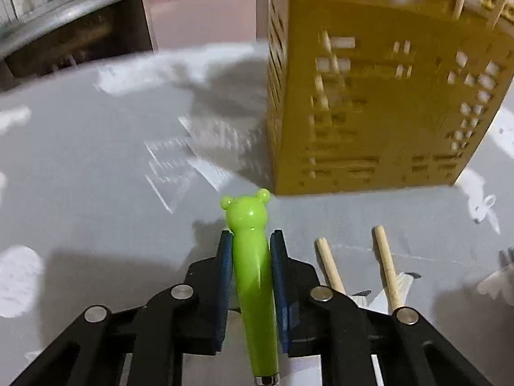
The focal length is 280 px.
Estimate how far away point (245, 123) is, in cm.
22.8
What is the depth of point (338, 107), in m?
0.131
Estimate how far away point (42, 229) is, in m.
0.163
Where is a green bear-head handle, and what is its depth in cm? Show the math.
Position in the image: (244, 214)
Endpoints: (226, 213), (265, 210)
Size in pixels = √((265 − 226)² + (213 − 210)²) = 39 px
Actual size ≈ 1.7 cm
Depth = focal length × actual size ÷ size in pixels = 280 × 1.7 ÷ 39 = 12.2 cm
